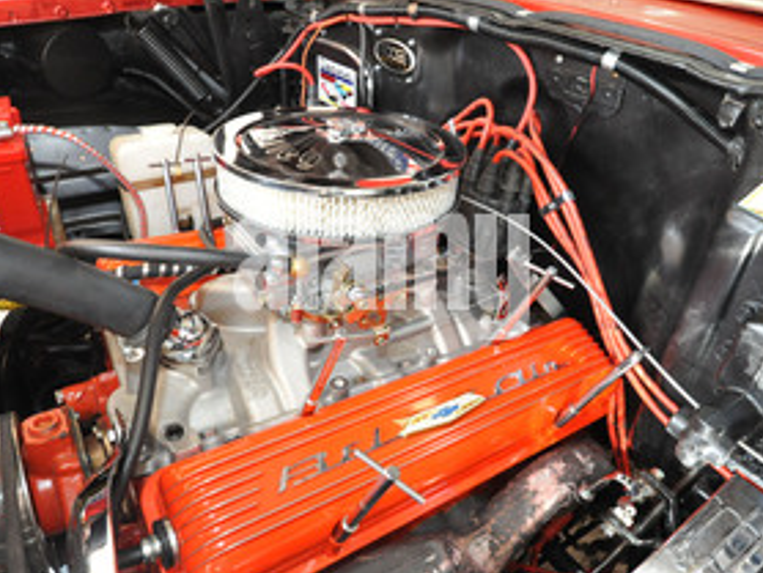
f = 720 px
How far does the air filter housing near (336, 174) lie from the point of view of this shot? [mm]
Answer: ~649 millimeters
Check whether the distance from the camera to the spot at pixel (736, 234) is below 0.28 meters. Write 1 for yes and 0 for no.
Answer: 0
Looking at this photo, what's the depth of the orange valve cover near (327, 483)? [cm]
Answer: ~60.7 centimeters
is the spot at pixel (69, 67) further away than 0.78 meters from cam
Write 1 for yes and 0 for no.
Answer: 1
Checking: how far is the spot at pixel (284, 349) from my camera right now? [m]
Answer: ~0.715 meters
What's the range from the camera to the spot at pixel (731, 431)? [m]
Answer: ~0.554 meters
